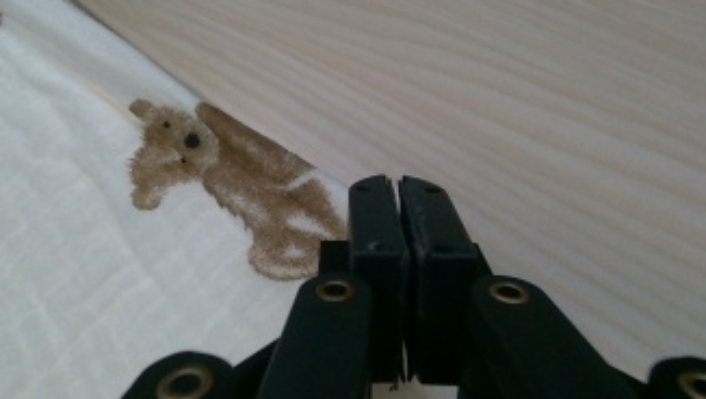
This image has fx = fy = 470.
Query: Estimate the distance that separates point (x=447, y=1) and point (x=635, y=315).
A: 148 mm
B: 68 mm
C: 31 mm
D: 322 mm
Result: A: 148 mm
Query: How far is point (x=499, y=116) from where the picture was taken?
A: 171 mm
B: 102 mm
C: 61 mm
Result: A: 171 mm
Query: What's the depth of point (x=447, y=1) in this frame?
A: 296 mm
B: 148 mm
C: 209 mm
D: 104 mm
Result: C: 209 mm
